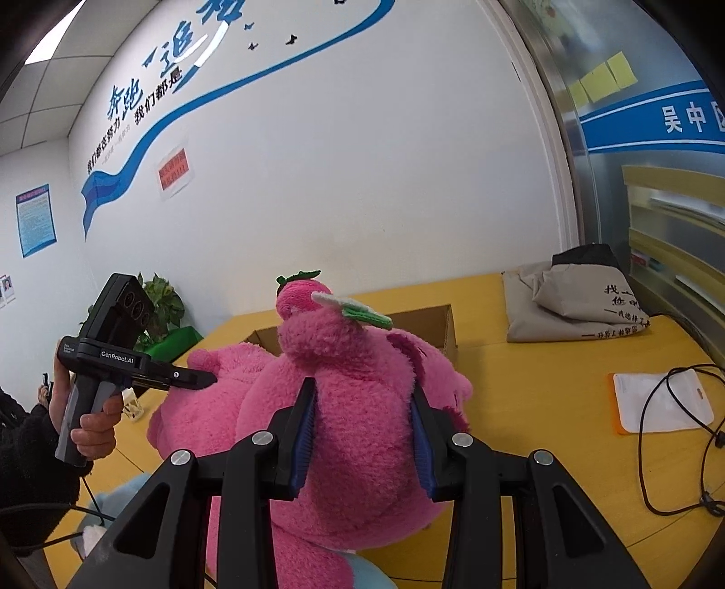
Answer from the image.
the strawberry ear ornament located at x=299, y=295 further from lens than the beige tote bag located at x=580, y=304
No
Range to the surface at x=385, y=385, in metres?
0.100m
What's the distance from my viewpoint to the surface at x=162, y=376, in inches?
7.6in
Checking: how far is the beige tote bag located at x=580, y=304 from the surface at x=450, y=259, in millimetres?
455mm
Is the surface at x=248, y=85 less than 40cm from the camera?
No
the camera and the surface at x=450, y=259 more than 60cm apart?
Yes
